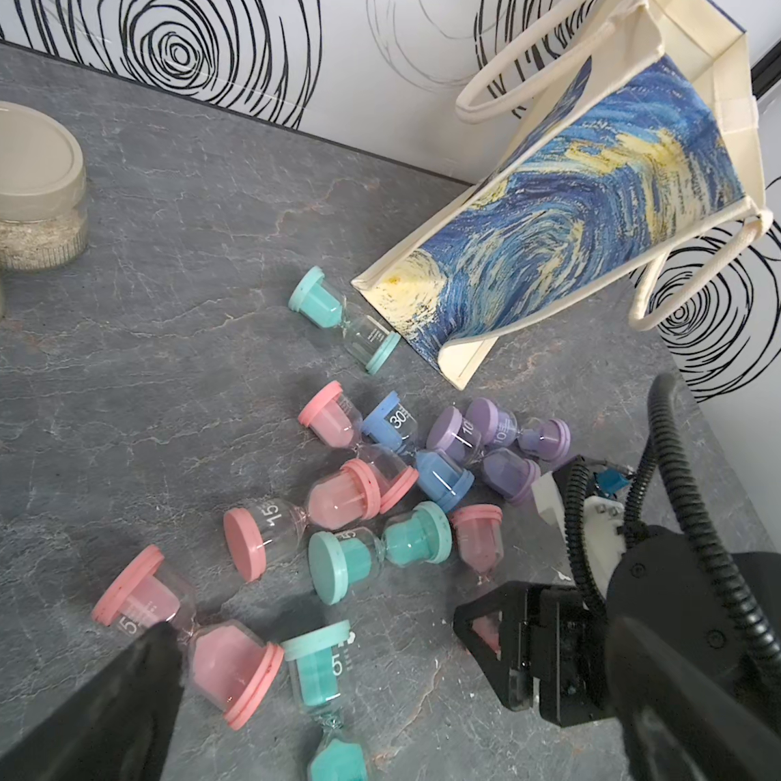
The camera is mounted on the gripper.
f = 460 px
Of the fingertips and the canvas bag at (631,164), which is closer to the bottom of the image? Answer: the fingertips
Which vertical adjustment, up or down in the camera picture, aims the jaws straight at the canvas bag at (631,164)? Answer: up
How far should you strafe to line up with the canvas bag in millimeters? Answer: right: 177 mm
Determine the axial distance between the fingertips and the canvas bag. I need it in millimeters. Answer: 305 mm
